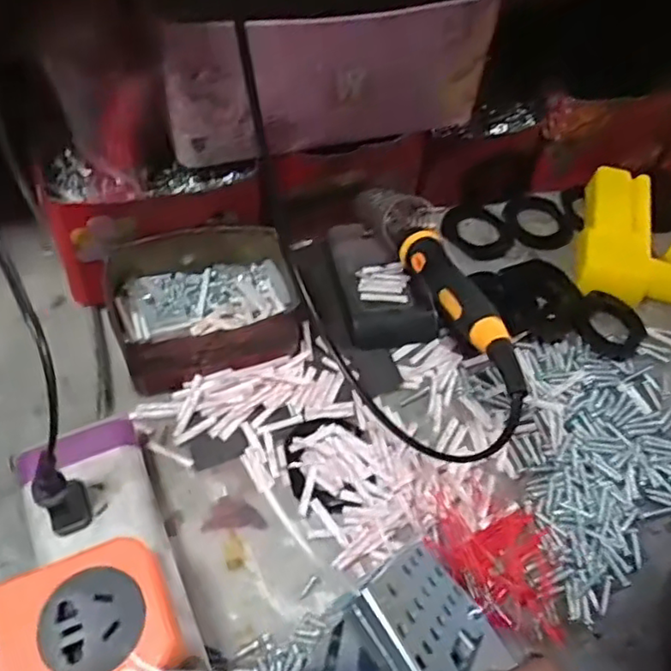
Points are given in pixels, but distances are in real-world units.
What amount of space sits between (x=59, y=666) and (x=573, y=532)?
265mm

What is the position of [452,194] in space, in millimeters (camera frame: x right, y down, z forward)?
(94, -113, 500)

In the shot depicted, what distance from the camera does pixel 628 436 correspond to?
39.1 cm

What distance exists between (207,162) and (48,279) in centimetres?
14.8

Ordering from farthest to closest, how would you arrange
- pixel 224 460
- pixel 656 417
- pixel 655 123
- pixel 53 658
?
1. pixel 655 123
2. pixel 656 417
3. pixel 224 460
4. pixel 53 658

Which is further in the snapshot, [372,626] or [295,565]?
[295,565]

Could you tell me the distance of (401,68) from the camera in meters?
0.375

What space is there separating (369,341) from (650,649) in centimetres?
23.6

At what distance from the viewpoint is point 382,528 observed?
34.3cm

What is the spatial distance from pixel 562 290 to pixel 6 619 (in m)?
0.388

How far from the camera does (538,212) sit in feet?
1.675

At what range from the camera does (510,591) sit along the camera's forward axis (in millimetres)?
324

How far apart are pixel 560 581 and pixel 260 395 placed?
0.200 meters

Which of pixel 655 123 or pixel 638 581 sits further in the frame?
pixel 655 123

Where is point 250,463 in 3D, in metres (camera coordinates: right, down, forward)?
(-0.050, 0.075, 0.363)

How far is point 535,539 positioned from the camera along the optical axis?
0.343 meters

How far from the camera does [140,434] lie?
367 mm

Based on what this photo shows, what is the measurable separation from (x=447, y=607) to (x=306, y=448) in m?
0.146

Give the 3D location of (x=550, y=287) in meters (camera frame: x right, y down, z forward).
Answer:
(0.156, -0.035, 0.448)

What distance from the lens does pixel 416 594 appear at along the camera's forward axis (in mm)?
227

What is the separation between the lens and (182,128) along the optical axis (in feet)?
1.191

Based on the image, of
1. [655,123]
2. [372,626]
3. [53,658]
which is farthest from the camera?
[655,123]

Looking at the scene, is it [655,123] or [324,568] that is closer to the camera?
[324,568]
